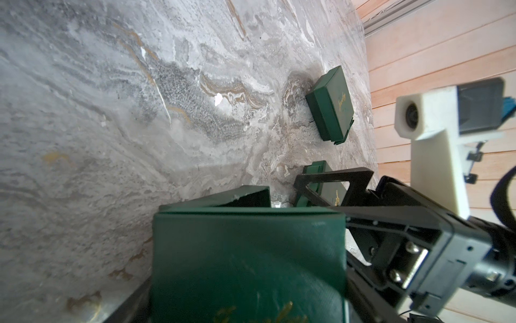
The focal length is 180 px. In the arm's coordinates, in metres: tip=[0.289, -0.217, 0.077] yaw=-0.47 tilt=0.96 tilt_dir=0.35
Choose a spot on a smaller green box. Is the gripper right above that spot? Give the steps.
Smaller green box: pixel (328, 99)
Going straight down, the gripper lands at: (253, 267)
Offset right in the picture ≈ 0.173 m
Offset up in the picture ≈ 0.164 m
Picture right, in the arm's axes = (cos(yaw), sin(yaw)) = (cos(-0.47), sin(-0.47)) = (0.892, -0.453)
Picture up, in the arm's axes = (-sin(yaw), cos(yaw)) = (0.453, 0.892)
Move = offset right × picture right + offset up × picture up = 0.173 × (0.892, -0.453) + 0.164 × (0.453, 0.892) = (0.229, 0.068) m
Goal = tip + move = (0.289, -0.217) + (0.229, 0.068) = (0.518, -0.149) m
Distance to move = √(0.229² + 0.068²) = 0.239 m
Lined up (within 0.02 m)? 0.239 ≥ 0.02, so no
